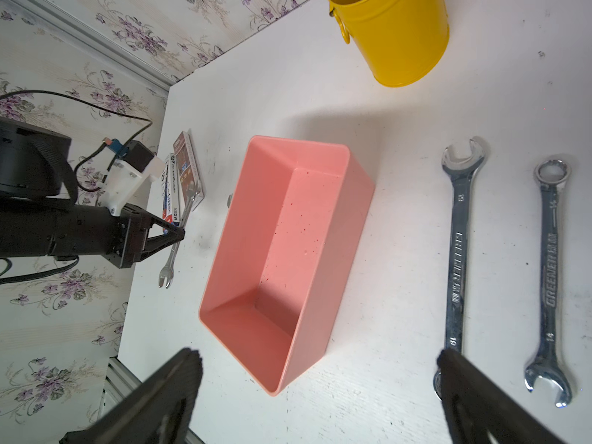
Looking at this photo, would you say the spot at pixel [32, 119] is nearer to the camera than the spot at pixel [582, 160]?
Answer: No.
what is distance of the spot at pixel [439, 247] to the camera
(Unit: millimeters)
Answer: Around 242 mm.
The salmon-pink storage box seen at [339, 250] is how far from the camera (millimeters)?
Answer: Around 261 mm.
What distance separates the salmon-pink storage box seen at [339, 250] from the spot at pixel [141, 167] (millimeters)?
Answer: Around 276 mm.
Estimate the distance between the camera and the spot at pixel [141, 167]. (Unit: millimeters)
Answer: Around 338 mm.
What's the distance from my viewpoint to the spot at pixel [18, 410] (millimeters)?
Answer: Around 569 mm.
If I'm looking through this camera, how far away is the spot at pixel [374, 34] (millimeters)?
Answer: Around 241 mm.
